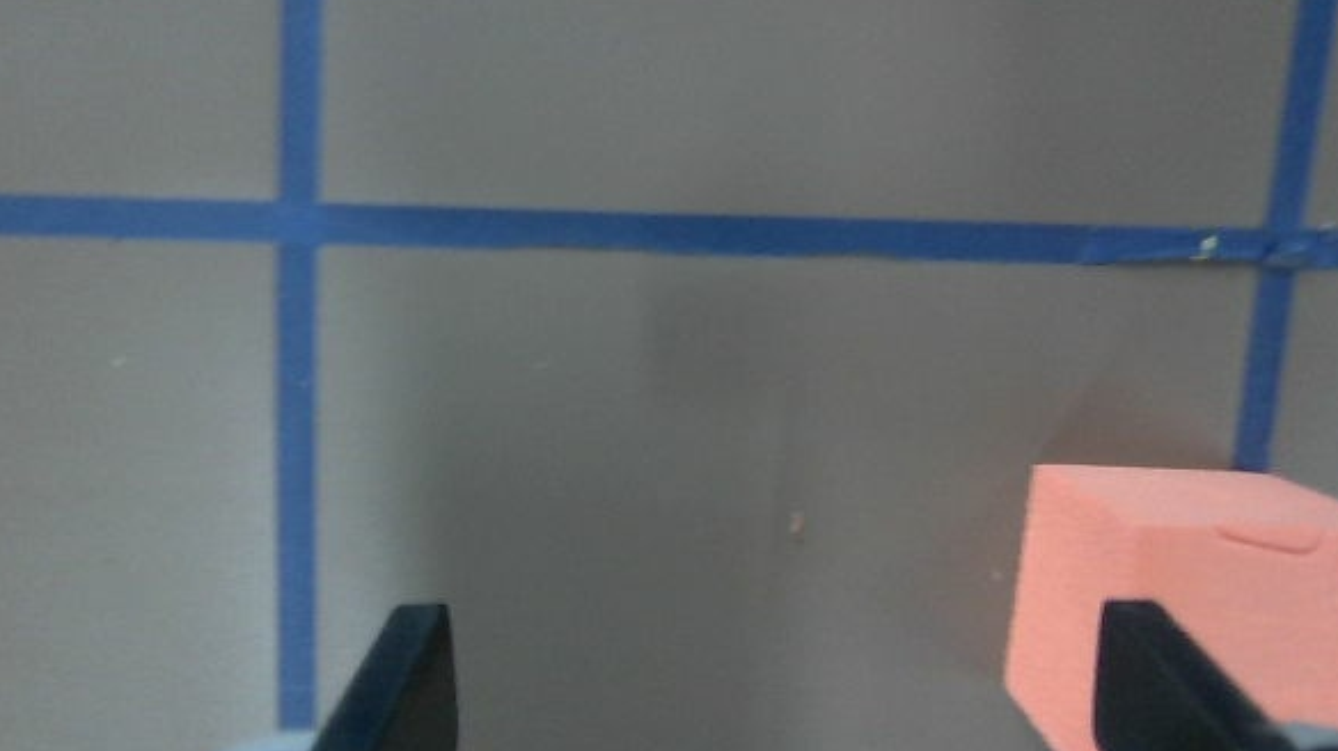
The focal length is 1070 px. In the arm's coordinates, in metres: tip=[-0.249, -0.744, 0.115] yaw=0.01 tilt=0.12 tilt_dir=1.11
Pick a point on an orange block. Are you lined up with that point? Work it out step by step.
Orange block: at (1284, 578)
Where the gripper would land: (726, 476)
Offset right in the picture ≈ 0.109 m
Offset up in the picture ≈ -0.011 m
Picture right, in the arm's axes = (cos(yaw), sin(yaw)) = (cos(0.01), sin(0.01)) = (1.000, 0.010)
Picture up, in the arm's axes = (-sin(yaw), cos(yaw)) = (-0.010, 1.000)
Move = offset right × picture right + offset up × picture up = 0.109 × (1.000, 0.010) + (-0.011) × (-0.010, 1.000) = (0.109, -0.010) m
New position = tip + move = (-0.249, -0.744) + (0.109, -0.010) = (-0.140, -0.754) m
Distance to move = √(0.109² + (-0.010)²) = 0.109 m
Lined up (within 0.02 m)? 0.109 ≥ 0.02, so no
